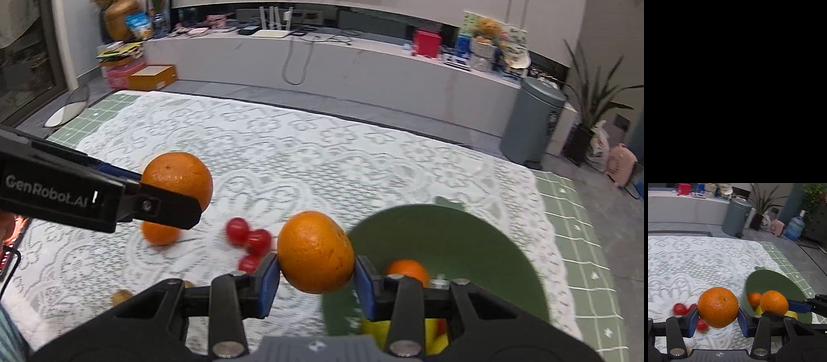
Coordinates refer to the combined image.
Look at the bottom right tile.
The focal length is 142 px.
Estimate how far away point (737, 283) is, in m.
0.420
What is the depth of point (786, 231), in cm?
219.3
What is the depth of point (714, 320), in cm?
13.4
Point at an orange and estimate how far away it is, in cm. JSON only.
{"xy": [718, 306], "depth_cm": 13.4}
